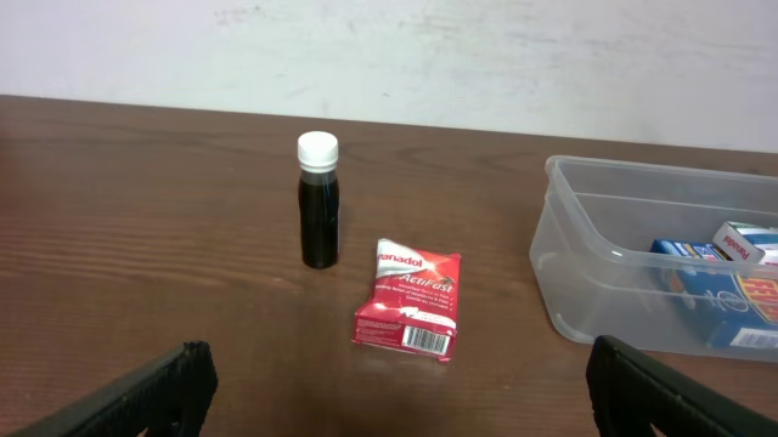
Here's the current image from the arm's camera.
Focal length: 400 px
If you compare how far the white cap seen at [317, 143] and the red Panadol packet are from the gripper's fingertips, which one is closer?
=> red Panadol packet
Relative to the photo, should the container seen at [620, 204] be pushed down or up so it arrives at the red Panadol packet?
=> down
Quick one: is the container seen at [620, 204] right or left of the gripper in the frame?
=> right
